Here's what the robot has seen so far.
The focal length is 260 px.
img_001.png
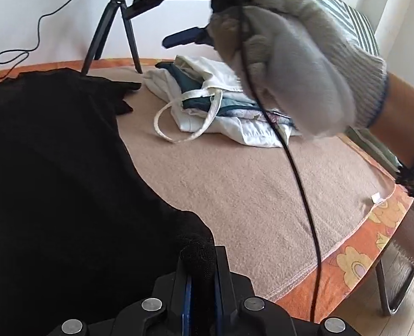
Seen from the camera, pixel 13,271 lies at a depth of 0.135 m.
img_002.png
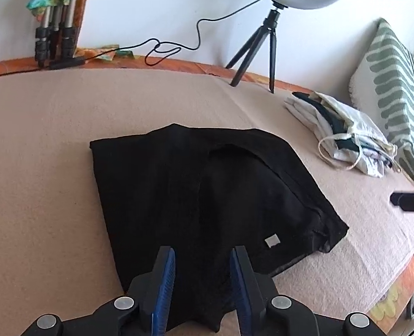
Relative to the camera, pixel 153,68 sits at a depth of 0.505 m.
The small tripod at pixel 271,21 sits 0.512 m from the camera.
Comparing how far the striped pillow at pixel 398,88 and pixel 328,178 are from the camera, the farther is the striped pillow at pixel 398,88.
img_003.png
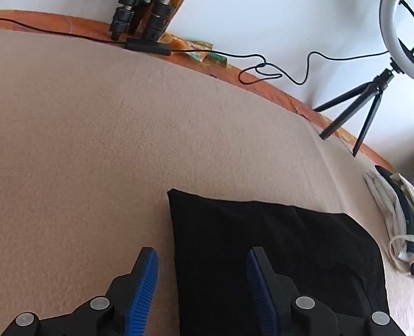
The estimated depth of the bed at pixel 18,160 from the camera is 0.155 m.
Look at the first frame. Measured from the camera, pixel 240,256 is 0.219 m away.
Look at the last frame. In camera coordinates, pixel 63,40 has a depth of 0.280 m.
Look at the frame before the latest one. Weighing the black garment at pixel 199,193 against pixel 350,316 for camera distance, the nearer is pixel 350,316.
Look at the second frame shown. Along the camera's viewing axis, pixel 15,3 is 0.322 m out.
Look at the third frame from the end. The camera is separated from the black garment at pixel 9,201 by 0.182 m.
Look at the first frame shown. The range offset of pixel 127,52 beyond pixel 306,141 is 0.136 m.
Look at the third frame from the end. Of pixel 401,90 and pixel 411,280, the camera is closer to pixel 401,90.
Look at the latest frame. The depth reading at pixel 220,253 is 0.174 m.
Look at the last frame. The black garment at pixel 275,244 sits 0.201 m from the camera.
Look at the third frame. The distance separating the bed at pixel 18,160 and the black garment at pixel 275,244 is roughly 0.213 m.
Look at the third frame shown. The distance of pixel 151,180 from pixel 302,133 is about 0.308 m.
